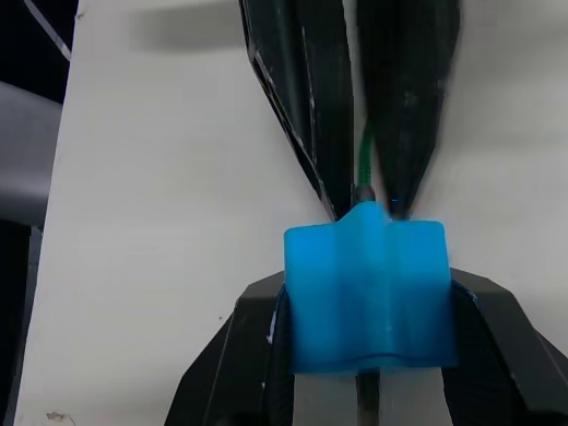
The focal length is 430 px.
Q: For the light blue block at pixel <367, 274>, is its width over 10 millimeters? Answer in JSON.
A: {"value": true}
